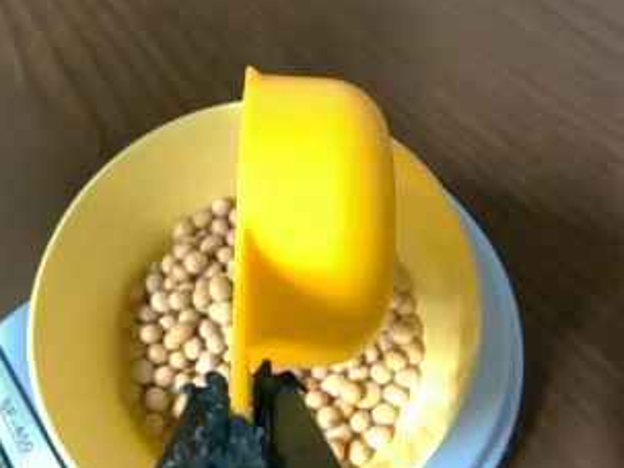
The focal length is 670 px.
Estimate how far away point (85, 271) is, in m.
0.202
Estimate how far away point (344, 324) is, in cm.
10.7
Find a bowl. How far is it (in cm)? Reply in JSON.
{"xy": [171, 174], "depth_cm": 21.2}
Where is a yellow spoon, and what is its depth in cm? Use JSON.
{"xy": [314, 287], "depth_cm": 10.6}
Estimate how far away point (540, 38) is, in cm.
28.0
